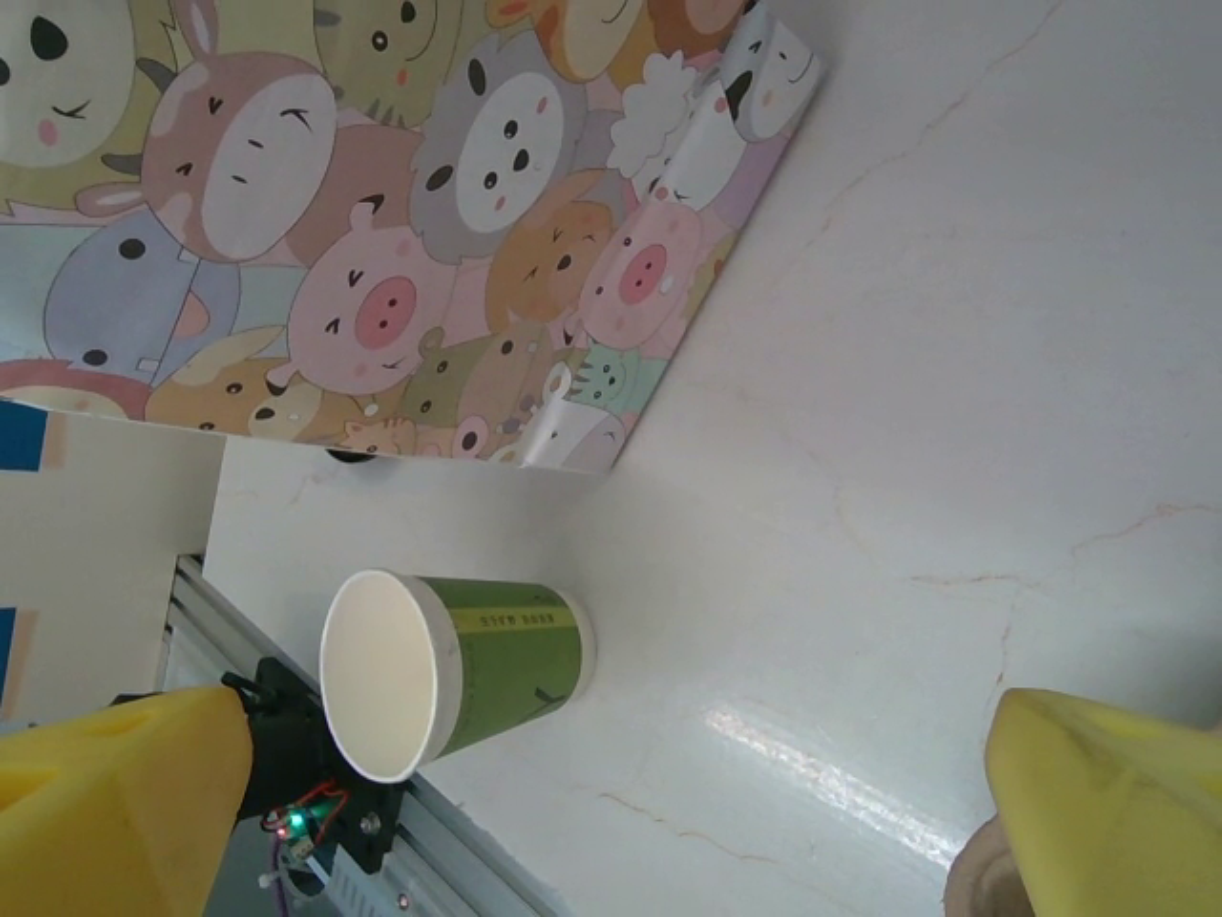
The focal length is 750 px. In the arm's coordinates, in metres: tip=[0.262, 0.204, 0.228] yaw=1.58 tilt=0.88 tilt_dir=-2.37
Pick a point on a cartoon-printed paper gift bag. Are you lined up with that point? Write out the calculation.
Cartoon-printed paper gift bag: at (384, 230)
Where the gripper would land, going straight down: (1016, 619)
Gap right in the picture ~ -0.131 m
Gap up in the picture ~ 0.119 m
Picture right, in the arm's axes = (cos(yaw), sin(yaw)) = (cos(1.58), sin(1.58)) = (-0.009, 1.000)
Picture up, in the arm's axes = (-sin(yaw), cos(yaw)) = (-1.000, -0.009)
Move = gap right * picture right + gap up * picture up = -0.131 * (-0.009, 1.000) + 0.119 * (-1.000, -0.009) = (-0.118, -0.132) m
Target = tip + move = (0.262, 0.204) + (-0.118, -0.132) = (0.144, 0.072) m
Length of the move = sqrt((-0.118)**2 + (-0.132)**2) = 0.177 m
Lined up (within 0.02 m)? 0.177 >= 0.02, so no
